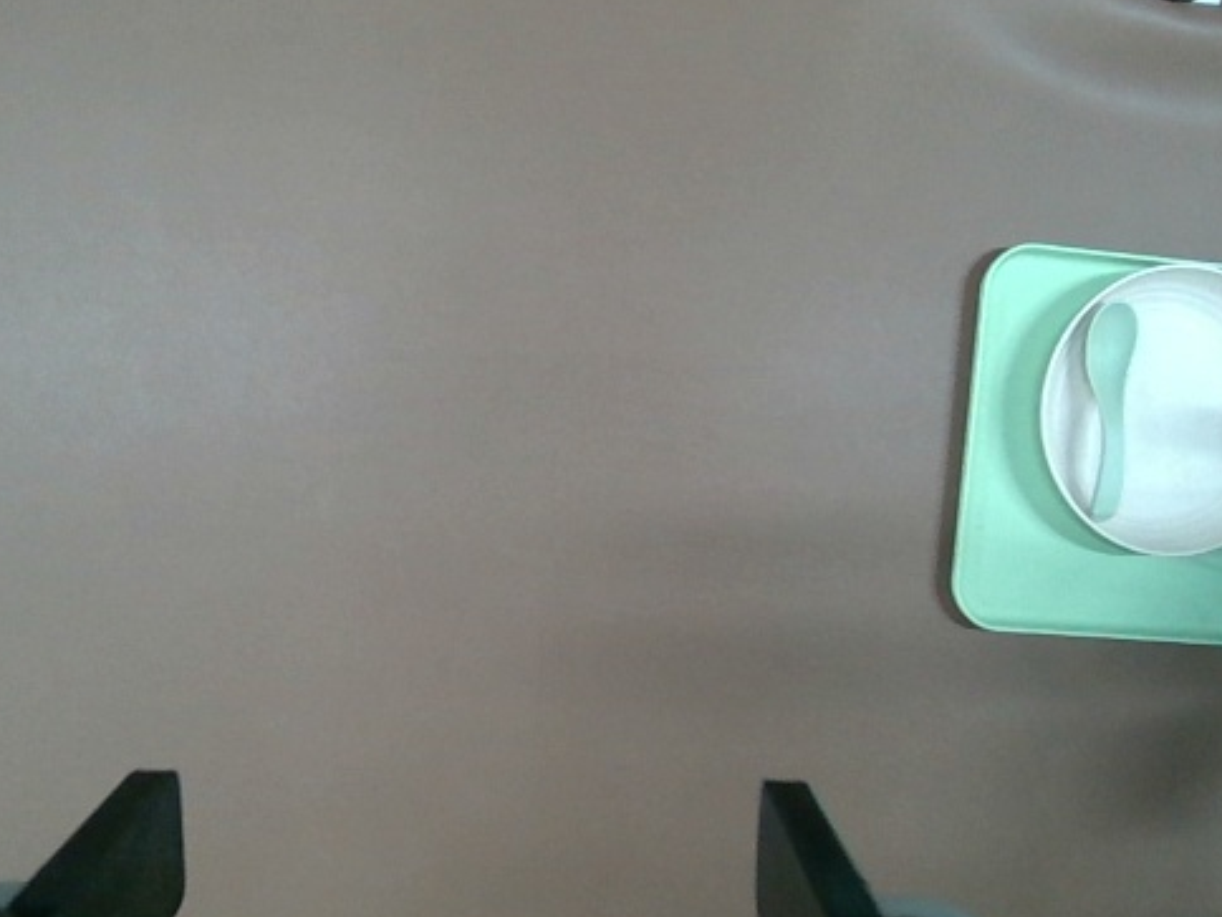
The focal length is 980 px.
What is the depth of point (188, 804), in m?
0.640
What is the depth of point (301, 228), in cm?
63.0
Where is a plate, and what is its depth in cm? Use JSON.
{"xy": [1208, 415], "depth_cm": 67.0}
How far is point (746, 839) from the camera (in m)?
0.673
